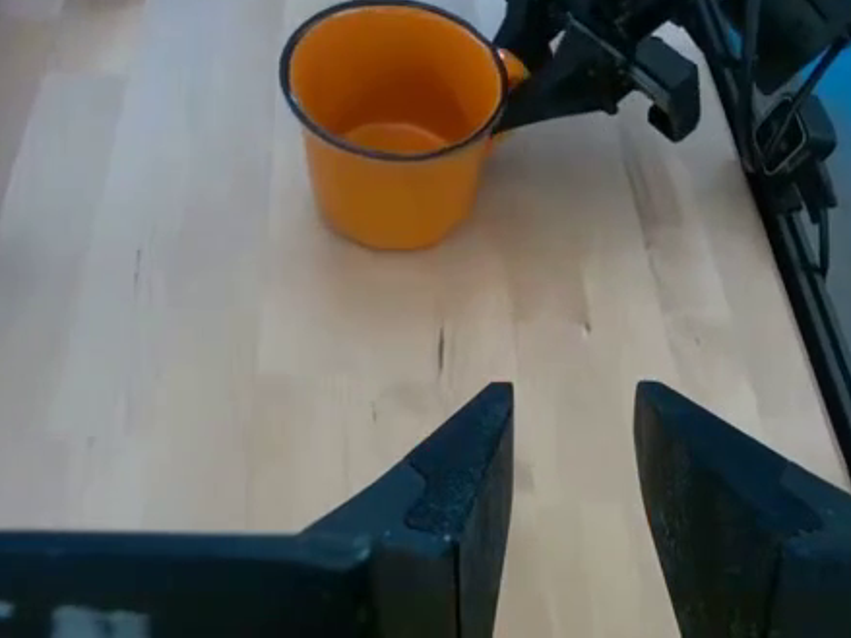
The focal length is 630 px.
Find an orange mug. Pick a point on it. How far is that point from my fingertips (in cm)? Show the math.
Where the fingertips would meet: pixel (571, 405), depth ≈ 11.0 cm
Orange mug: pixel (398, 82), depth ≈ 38.4 cm
Ahead = object depth − fingertip depth = 38.4 − 11.0 = 27.4 cm
Right of the fingertips ≈ -8.1 cm
Down from the fingertips ≈ -15.0 cm
Total distance = √(ahead² + right² + down²) = √(27.4² + (-8.1)² + (-15.0)²) = 32.3 cm
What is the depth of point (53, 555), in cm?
3.5
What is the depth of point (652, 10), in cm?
35.3
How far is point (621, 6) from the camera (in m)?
0.350
